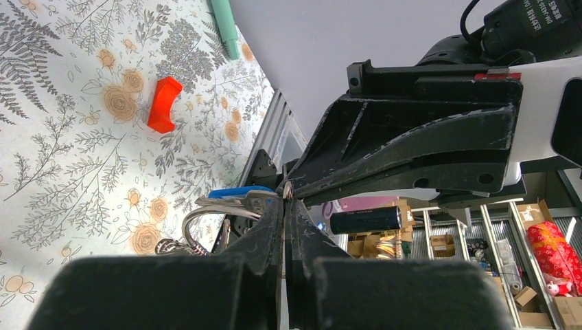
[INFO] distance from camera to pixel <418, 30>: 61.5 cm
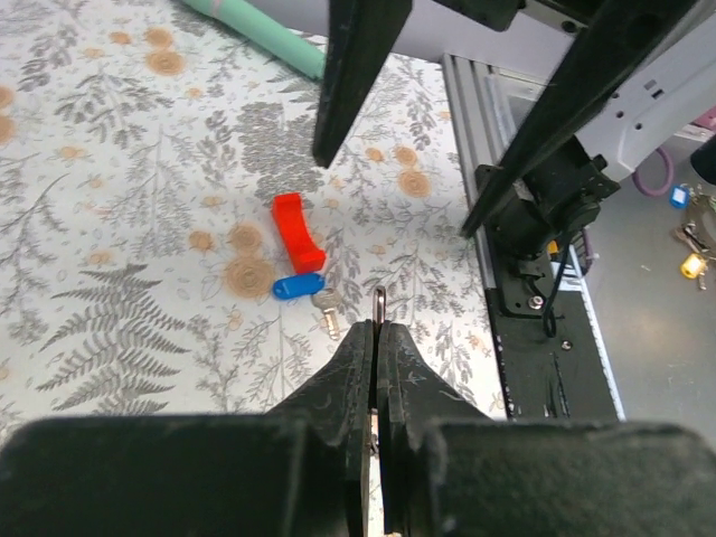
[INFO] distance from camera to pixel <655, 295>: 55.4 cm
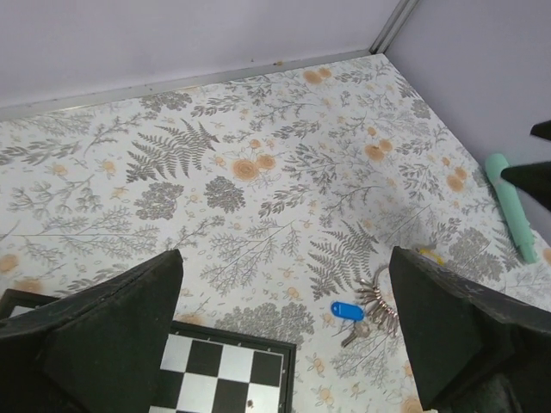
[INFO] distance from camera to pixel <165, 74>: 62.6 cm
